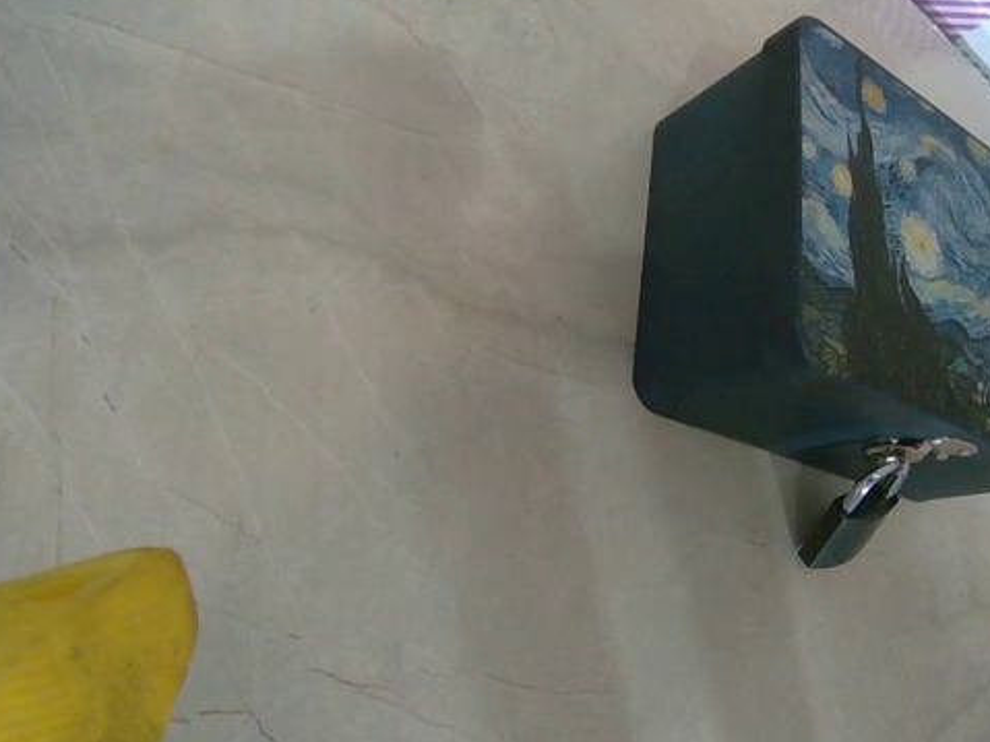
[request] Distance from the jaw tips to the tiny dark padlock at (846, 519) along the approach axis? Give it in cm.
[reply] 14.7 centimetres.
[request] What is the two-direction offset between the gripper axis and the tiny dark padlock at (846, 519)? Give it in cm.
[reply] Right: 8.7 centimetres and down: 12.2 centimetres.
